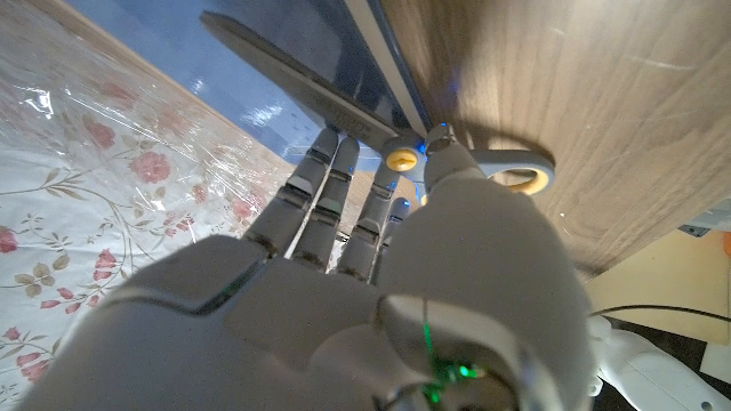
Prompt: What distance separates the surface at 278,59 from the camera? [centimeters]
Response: It's roughly 11.5 cm from the lens.

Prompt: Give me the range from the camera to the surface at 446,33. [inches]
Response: The depth is 4.1 in.

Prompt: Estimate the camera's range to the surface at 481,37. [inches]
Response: Roughly 3.9 in from the viewpoint.

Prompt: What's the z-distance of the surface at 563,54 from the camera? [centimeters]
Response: Estimated at 9.5 cm.

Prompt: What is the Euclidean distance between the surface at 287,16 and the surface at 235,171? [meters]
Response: Just about 0.493 m.

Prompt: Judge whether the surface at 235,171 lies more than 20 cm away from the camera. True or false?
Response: True.

